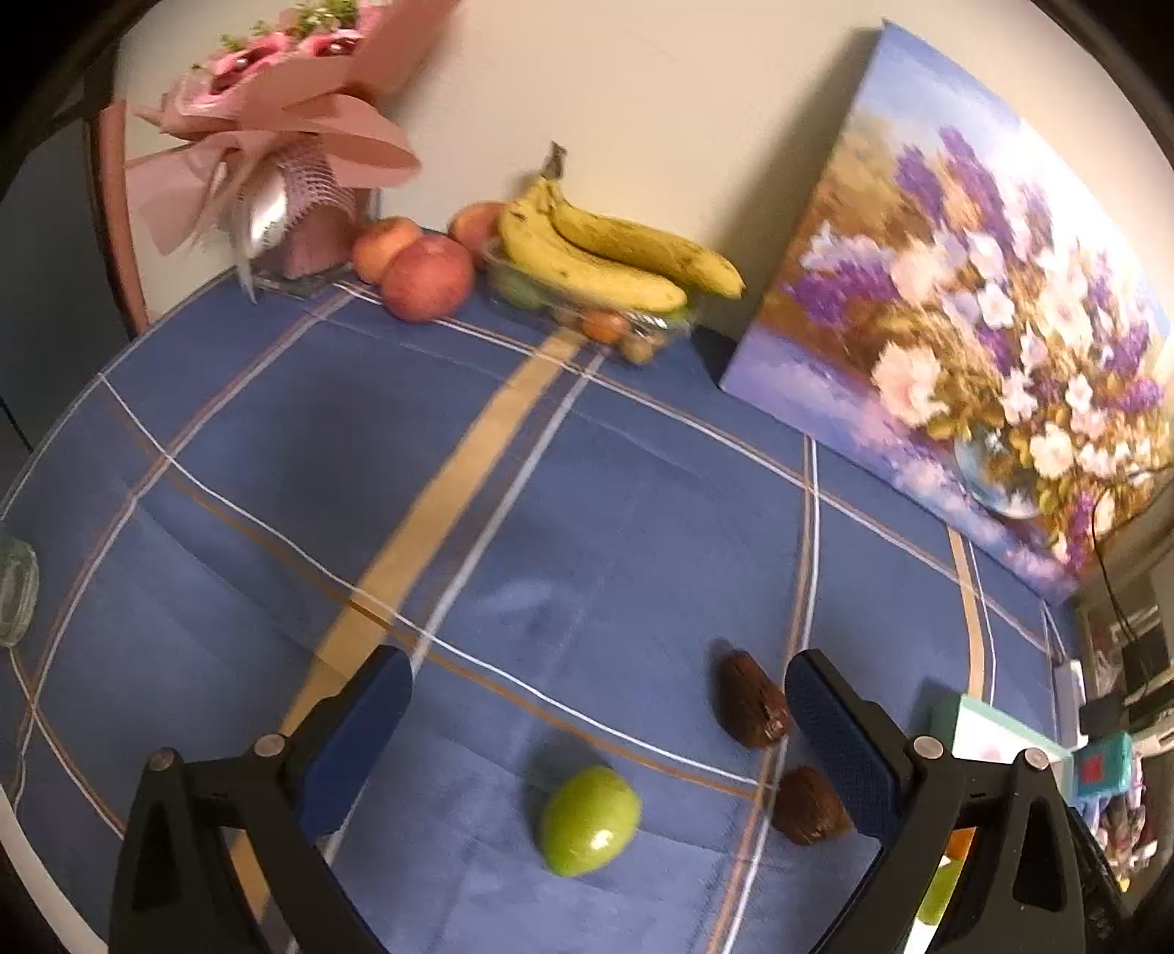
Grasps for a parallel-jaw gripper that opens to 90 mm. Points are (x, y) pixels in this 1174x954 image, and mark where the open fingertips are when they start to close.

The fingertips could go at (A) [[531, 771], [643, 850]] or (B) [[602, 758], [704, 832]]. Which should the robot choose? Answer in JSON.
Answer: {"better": "A", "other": "slips"}

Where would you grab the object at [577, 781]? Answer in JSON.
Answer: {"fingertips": [[532, 777], [627, 861]]}

